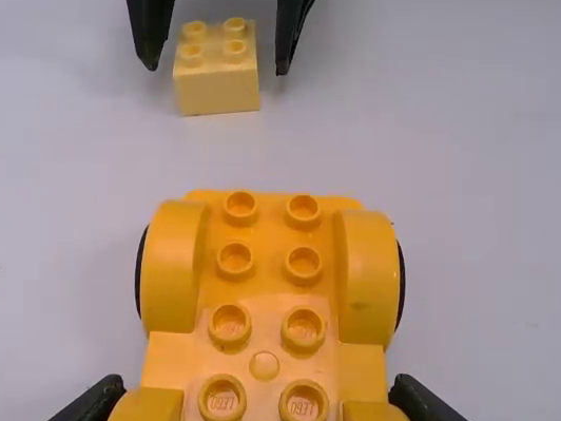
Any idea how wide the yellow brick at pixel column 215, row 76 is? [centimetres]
3.2cm
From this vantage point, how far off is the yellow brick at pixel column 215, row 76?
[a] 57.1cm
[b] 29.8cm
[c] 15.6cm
c
